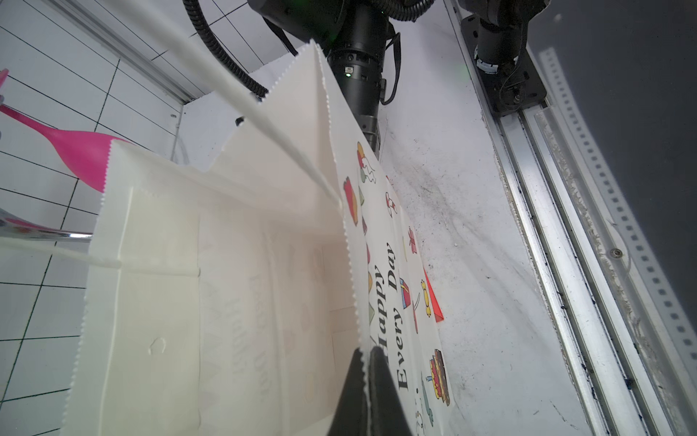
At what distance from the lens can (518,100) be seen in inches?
13.27

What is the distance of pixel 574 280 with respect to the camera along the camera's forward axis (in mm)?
270

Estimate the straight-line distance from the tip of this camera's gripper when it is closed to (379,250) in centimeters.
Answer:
5.2

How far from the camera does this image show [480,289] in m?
0.297

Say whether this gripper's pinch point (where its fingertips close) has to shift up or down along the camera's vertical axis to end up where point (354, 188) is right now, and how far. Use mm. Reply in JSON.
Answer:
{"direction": "up", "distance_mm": 64}

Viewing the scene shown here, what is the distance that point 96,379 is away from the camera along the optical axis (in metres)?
0.110

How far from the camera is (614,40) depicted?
327 mm

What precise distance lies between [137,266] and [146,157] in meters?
0.058

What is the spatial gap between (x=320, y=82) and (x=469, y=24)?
435 millimetres

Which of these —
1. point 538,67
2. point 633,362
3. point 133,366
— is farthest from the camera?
point 538,67

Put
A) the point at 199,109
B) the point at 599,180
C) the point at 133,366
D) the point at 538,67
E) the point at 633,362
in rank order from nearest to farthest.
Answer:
the point at 133,366 < the point at 633,362 < the point at 599,180 < the point at 538,67 < the point at 199,109

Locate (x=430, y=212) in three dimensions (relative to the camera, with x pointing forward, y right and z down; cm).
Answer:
(34.4, 9.8, -0.9)

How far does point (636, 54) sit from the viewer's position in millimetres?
312

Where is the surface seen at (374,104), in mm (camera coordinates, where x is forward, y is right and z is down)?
(213, 12, -93)

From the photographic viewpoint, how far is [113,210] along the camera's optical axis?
0.134 m

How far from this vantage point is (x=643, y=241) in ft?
0.848

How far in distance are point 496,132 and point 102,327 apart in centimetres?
42.6

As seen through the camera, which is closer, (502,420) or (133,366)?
(133,366)

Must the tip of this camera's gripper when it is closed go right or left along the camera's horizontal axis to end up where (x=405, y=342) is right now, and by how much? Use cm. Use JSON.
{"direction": "right", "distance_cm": 2.5}

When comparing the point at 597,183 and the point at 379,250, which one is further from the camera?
the point at 597,183

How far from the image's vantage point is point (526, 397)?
0.832 ft

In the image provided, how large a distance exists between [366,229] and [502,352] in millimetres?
254

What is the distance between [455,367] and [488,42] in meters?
0.396

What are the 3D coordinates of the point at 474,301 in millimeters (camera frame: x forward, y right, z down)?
(295, 137, 92)

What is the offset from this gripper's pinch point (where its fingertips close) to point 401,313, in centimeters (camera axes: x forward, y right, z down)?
(5.0, 2.4, 0.2)

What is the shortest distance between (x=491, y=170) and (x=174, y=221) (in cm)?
35.2

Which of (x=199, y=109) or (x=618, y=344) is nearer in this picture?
(x=618, y=344)
